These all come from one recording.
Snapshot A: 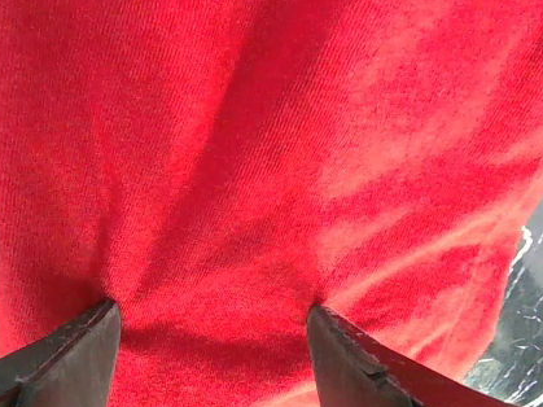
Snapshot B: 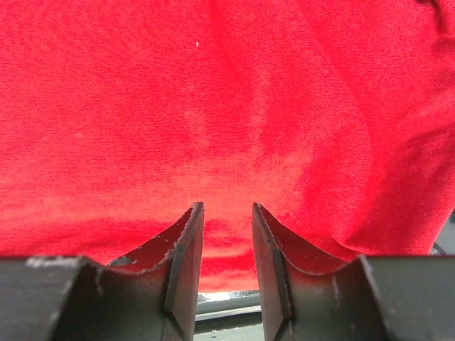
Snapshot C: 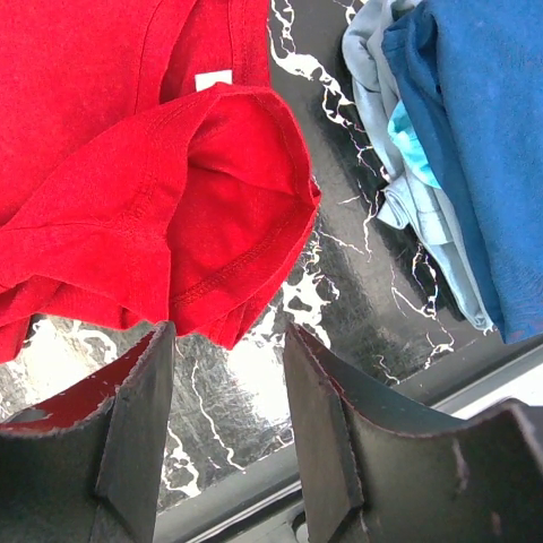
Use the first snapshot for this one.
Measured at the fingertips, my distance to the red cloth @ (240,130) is 5.6 cm.
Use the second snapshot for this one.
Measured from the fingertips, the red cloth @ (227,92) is 6.9 cm away.
